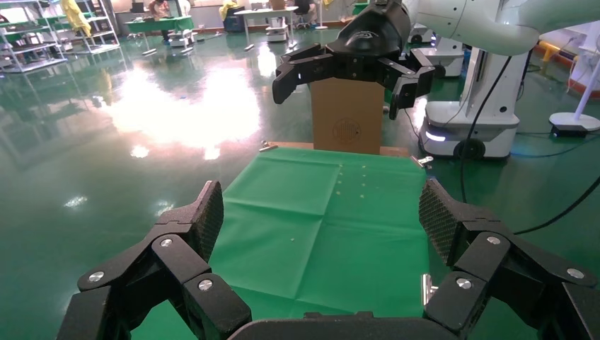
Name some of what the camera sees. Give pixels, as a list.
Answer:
- reddish-brown cardboard box (346, 125)

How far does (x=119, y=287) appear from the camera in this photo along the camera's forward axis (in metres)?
0.094

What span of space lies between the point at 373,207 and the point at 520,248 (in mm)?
734

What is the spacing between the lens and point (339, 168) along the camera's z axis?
0.981 metres

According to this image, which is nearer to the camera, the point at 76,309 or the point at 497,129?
the point at 76,309

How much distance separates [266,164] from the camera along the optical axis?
1.008m

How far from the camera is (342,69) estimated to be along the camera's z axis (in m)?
0.322

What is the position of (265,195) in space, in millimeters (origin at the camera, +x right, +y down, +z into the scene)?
(-100, 63, 876)

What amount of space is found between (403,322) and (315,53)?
0.297 metres

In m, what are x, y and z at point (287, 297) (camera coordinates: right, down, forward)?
(-0.026, 0.246, 0.613)

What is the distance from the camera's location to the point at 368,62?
1.017 feet

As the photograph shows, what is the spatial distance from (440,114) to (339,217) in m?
1.416

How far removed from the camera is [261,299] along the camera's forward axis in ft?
2.004

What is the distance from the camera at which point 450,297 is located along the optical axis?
80 mm

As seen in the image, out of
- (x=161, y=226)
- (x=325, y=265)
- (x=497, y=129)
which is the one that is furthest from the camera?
(x=497, y=129)

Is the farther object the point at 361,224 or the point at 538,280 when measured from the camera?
the point at 361,224

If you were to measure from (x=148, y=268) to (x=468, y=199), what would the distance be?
165.0cm

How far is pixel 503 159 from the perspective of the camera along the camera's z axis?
70.85 inches
